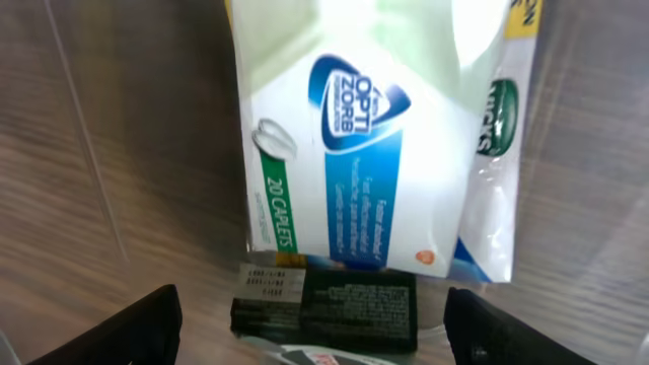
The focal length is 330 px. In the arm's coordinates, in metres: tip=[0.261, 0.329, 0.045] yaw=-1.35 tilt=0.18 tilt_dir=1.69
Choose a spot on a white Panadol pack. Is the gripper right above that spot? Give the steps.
White Panadol pack: pixel (366, 71)
Going straight down, the gripper lands at: (345, 209)
Error right in the picture ≈ 0.009 m
Error up in the picture ≈ 0.064 m
Picture right, in the arm's axes = (cos(yaw), sin(yaw)) = (cos(-1.35), sin(-1.35)) = (0.219, -0.976)
Picture up, in the arm's axes = (-sin(yaw), cos(yaw)) = (0.976, 0.219)
Move = error right × picture right + error up × picture up = 0.009 × (0.219, -0.976) + 0.064 × (0.976, 0.219) = (0.064, 0.005) m
Target = tip + move = (0.261, 0.329) + (0.064, 0.005) = (0.325, 0.334) m
Distance to move = √(0.064² + 0.005²) = 0.064 m
Lined up (within 0.02 m)? 0.064 ≥ 0.02, so no
